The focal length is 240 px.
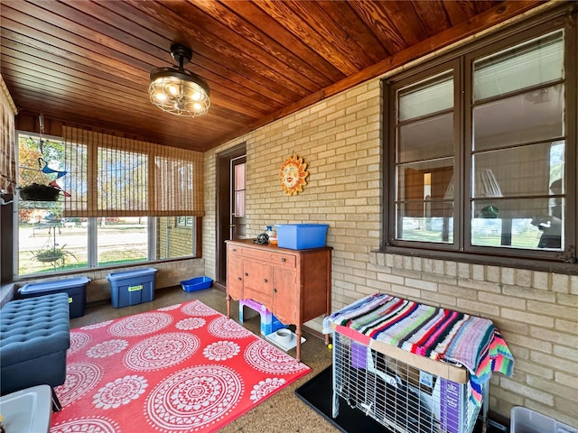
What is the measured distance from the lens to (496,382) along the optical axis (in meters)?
1.62

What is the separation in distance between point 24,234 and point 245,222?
2936mm

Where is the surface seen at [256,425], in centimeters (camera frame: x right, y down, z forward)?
(-21, 136, 156)

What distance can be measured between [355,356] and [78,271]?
4.06m

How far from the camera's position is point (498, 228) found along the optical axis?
1.66 metres

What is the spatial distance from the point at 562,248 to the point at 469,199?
55 centimetres

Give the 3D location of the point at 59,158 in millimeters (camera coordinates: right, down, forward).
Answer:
(-3275, -830, 3430)

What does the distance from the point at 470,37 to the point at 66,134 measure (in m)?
4.67

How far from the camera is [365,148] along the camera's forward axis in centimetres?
226

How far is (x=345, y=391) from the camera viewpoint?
5.52 feet

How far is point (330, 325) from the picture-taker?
5.39ft

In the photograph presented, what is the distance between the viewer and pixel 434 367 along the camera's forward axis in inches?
48.1

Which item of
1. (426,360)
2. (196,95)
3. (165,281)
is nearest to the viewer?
(426,360)

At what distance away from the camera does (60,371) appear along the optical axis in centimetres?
172

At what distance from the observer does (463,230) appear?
1.77 m

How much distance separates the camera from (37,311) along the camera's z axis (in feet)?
7.05

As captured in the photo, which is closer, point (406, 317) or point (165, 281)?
point (406, 317)

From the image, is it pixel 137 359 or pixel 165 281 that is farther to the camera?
pixel 165 281

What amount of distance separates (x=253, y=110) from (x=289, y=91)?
26.5 inches

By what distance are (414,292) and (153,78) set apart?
109 inches

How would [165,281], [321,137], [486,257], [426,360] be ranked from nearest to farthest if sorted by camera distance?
[426,360]
[486,257]
[321,137]
[165,281]

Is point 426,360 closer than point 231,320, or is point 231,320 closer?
point 426,360

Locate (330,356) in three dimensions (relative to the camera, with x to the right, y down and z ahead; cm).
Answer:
(40, 135, 232)
